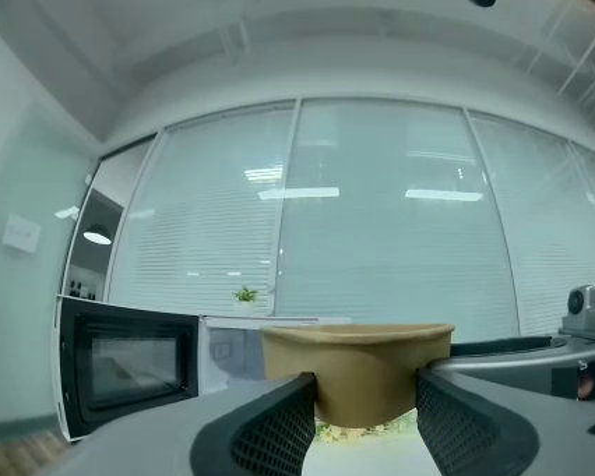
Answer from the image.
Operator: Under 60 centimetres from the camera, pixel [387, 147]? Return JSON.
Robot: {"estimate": false}
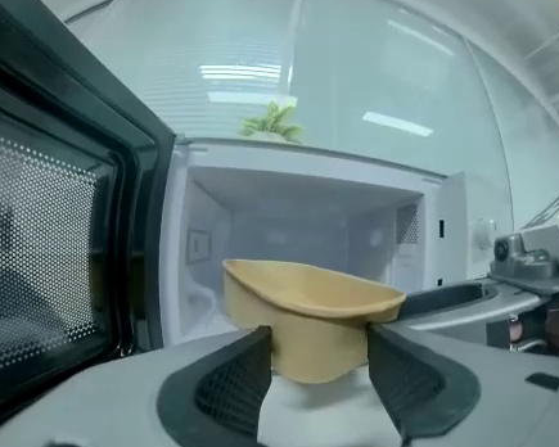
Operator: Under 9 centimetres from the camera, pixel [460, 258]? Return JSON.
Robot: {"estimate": false}
